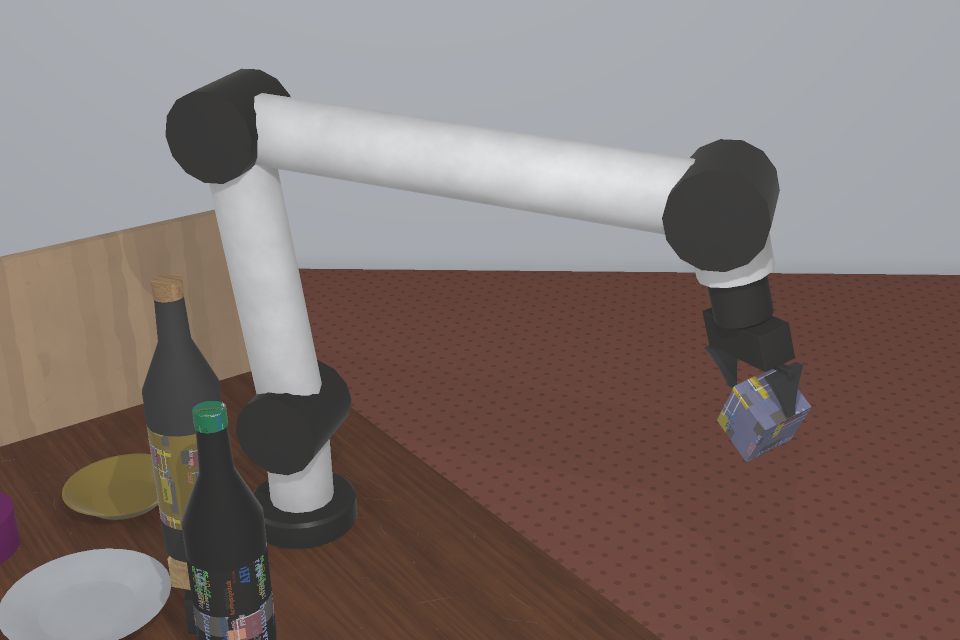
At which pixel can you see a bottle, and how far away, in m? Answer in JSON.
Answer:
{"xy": [225, 541], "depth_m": 1.097}

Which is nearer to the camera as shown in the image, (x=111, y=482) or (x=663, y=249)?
(x=111, y=482)

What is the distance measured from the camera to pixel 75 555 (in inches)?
53.62

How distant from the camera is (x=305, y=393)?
1352mm

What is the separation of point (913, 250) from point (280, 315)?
2967mm

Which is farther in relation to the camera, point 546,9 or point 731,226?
point 546,9

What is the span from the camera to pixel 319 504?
1412mm

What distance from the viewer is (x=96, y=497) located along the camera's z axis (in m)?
1.501

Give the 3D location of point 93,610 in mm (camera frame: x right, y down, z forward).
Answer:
(-417, 313, 1295)

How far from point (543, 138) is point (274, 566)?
582 mm

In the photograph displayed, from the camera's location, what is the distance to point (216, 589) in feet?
3.666

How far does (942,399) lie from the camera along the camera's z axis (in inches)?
120.94

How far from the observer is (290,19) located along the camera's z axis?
364.0 cm

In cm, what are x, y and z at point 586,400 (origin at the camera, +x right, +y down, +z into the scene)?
(27.5, 20.8, 309.9)

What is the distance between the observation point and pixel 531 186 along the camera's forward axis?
3.760 ft

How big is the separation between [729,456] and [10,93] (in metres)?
2.510

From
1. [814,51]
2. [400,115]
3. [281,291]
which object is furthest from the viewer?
[814,51]

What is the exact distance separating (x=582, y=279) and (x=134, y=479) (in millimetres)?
2459
